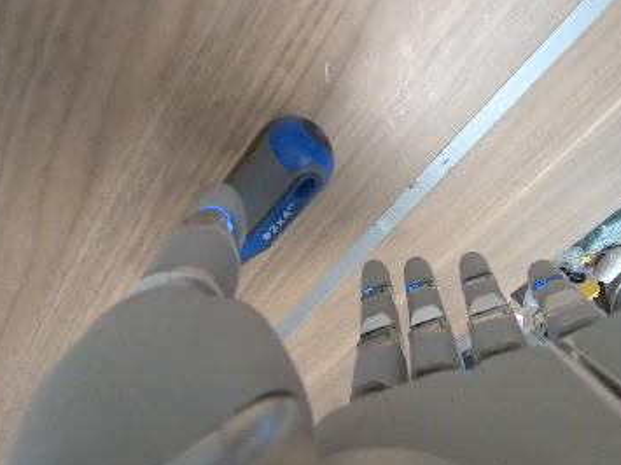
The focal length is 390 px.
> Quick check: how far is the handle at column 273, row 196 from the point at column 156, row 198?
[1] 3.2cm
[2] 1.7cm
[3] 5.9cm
3
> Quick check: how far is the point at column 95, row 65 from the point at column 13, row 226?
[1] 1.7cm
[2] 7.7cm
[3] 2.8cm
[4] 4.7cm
2
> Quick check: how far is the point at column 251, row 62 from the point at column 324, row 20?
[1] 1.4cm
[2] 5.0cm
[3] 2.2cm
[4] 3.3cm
4
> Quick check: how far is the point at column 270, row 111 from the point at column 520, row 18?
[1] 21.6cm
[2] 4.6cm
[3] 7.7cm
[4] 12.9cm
4
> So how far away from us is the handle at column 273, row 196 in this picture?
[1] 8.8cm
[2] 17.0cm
2
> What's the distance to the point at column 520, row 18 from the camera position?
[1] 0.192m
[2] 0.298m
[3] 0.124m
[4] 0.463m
1
